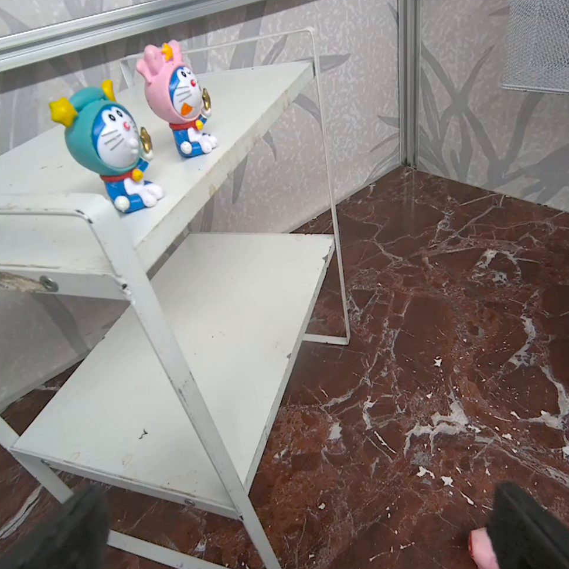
**Question:** Were the teal-hatted figurine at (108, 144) exchanged with an item placed at the very middle of the picture, in which direction, right or left, would the teal-hatted figurine be carried?
**Answer:** right

**Question:** Which half of the picture would contain the teal-hatted figurine, right or left, after a flip that keeps the top and bottom edges where they are?
**Answer:** right

